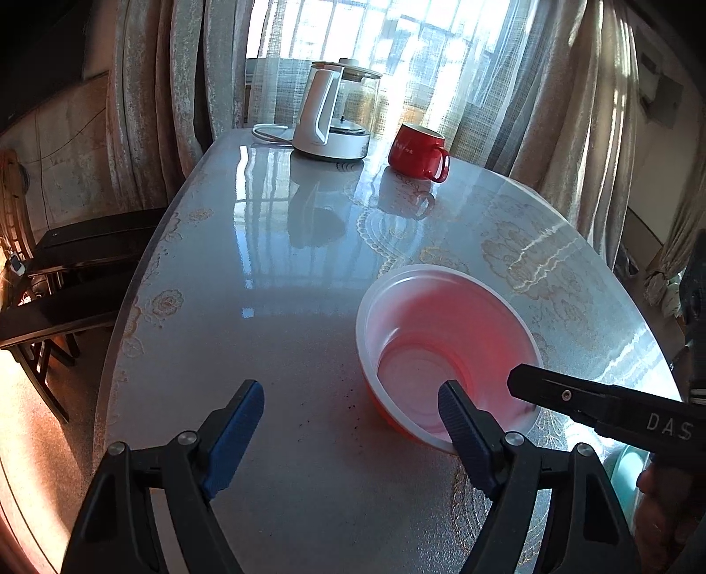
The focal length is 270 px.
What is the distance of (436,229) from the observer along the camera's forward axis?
0.31 metres

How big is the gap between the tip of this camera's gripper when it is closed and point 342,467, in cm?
5.1

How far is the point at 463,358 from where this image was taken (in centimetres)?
17.8

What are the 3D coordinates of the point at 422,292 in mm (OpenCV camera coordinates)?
(45, -10, 165)

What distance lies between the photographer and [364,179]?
367 millimetres

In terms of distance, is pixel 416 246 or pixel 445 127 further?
pixel 445 127

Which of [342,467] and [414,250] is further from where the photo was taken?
[414,250]

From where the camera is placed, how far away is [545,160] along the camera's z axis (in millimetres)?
754

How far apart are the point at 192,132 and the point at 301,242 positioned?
63.9 cm

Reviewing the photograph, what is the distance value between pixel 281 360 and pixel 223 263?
0.10m

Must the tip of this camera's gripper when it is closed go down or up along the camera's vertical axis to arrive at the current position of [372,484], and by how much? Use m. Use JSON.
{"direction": "down", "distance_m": 0.060}

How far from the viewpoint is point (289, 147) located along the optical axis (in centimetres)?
40.9

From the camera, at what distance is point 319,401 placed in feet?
0.49

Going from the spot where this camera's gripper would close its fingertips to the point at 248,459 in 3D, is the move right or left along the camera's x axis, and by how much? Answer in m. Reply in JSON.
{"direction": "left", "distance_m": 0.053}

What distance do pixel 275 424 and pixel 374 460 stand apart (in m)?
0.06

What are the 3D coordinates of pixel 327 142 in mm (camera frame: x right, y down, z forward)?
(-36, -252, 357)

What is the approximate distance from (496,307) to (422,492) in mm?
123

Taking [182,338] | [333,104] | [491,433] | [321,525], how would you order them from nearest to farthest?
[491,433], [321,525], [182,338], [333,104]

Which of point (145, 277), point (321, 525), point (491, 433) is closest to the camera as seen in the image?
point (491, 433)

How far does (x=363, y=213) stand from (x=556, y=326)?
263mm

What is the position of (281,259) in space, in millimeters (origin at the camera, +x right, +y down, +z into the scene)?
(-58, -41, 220)

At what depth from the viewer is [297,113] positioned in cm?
64.4

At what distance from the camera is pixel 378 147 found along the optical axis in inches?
20.09

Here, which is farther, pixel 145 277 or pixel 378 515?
pixel 145 277

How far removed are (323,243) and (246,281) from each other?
0.272ft

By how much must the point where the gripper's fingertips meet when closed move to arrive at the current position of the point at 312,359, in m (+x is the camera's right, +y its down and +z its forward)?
(-0.024, -0.003, 0.037)

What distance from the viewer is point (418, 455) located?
0.453 feet
